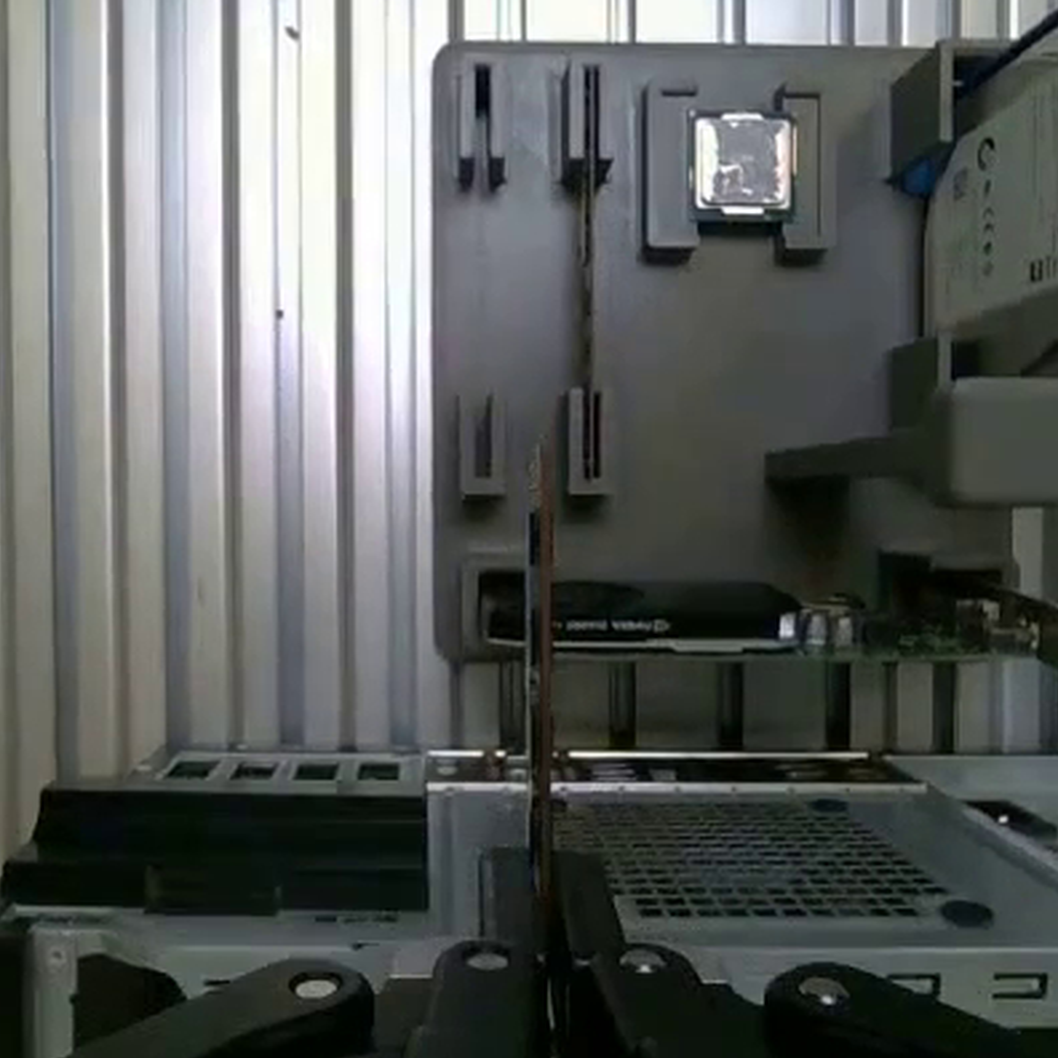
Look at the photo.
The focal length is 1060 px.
How wide must the gripper open to fit around the small square silver processor chip? 3.4cm
So how far away from us is the small square silver processor chip in this picture? 35.3cm
